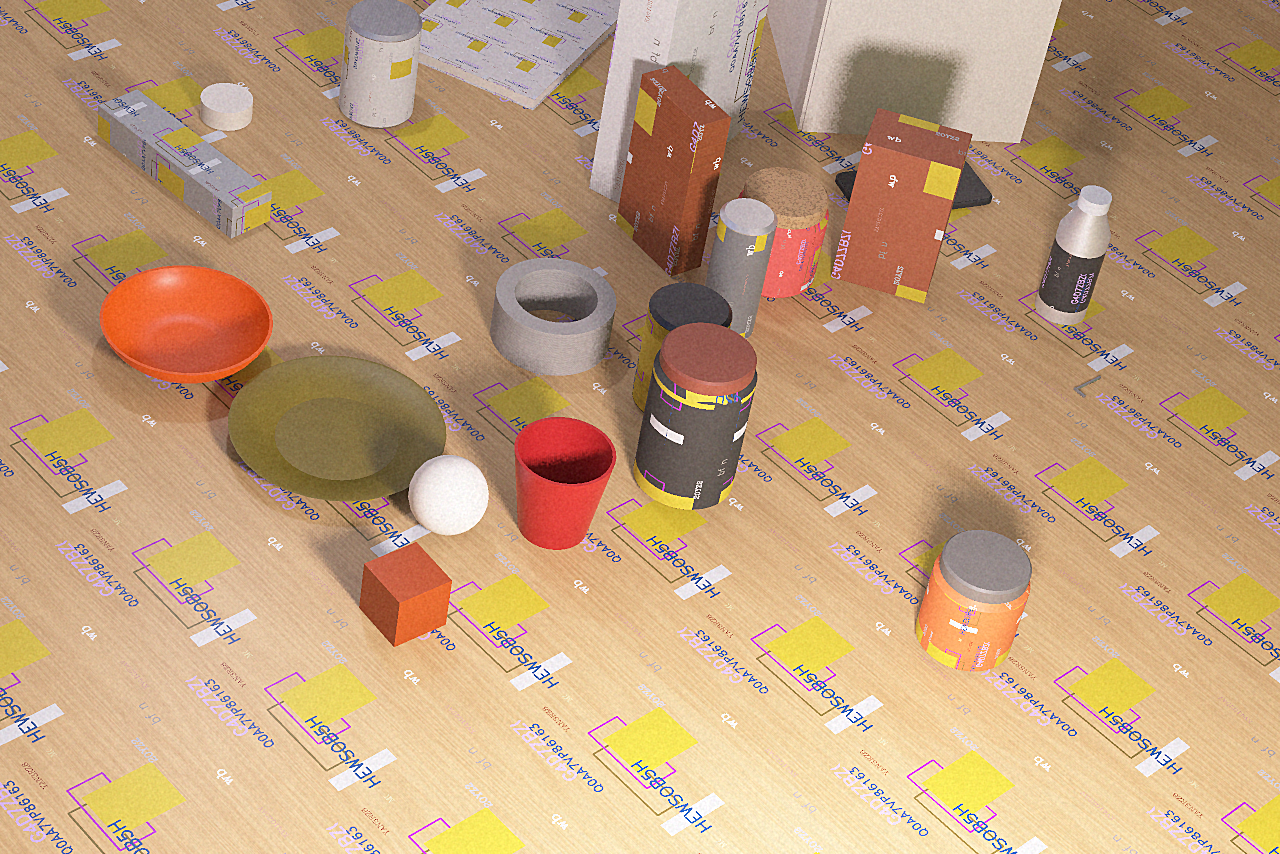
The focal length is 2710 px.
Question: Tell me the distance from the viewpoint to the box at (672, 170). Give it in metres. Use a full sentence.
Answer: The camera depth at the box at (672, 170) is 2.51 metres.

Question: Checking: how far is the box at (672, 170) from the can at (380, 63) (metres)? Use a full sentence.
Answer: The can at (380, 63) lies at a distance from the box at (672, 170) of about 0.32 metres.

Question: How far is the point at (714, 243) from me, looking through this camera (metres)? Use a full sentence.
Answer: Relative to the camera, the point at (714, 243) sits at a depth of 2.45 metres.

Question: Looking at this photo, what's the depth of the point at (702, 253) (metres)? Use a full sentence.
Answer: Seen from the camera, the point at (702, 253) lies at a depth of 2.58 metres.

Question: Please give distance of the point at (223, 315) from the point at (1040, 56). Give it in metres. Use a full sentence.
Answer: The distance separating the point at (223, 315) and the point at (1040, 56) is roughly 0.89 metres.

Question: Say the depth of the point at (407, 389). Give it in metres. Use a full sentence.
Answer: The camera is separated from the point at (407, 389) by 2.37 metres.

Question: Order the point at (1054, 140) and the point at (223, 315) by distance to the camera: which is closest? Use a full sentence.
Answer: Of the two, the point at (1054, 140) and the point at (223, 315), the one nearest the camera is the point at (223, 315).

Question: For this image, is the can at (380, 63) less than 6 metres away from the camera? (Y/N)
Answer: Y

